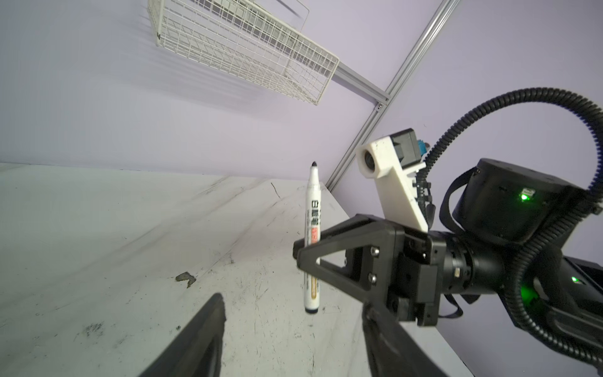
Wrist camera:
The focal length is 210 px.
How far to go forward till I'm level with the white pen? about 10.2 centimetres
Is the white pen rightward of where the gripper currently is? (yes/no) yes
